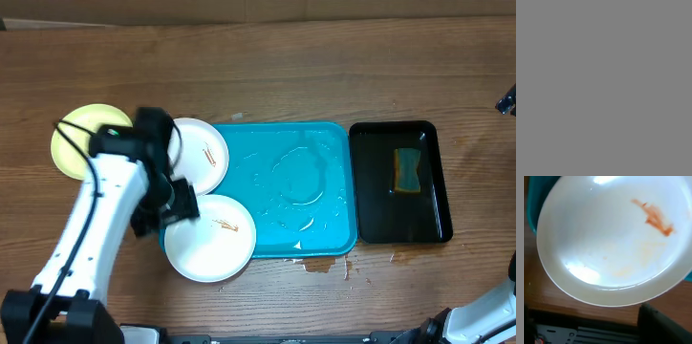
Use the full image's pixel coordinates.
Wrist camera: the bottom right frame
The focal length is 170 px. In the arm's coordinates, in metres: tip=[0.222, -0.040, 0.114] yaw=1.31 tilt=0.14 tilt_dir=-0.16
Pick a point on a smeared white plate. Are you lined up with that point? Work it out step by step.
Smeared white plate: at (619, 233)
Where the gripper would land: (581, 224)
Gap right in the picture ~ 0.043 m
Gap up in the picture ~ -0.013 m
Picture right, in the arm's axes = (cos(yaw), sin(yaw)) = (cos(1.31), sin(1.31)) = (0.258, 0.966)
Picture up, in the arm's axes = (-sin(yaw), cos(yaw)) = (-0.966, 0.258)
Move = gap right * picture right + gap up * picture up = 0.043 * (0.258, 0.966) + (-0.013) * (-0.966, 0.258) = (0.024, 0.038) m
Target = tip + move = (0.222, -0.040) + (0.024, 0.038) = (0.246, -0.002) m
Length of the move = sqrt(0.024**2 + 0.038**2) = 0.045 m
Lined up (within 0.02 m)? 0.045 >= 0.02, so no
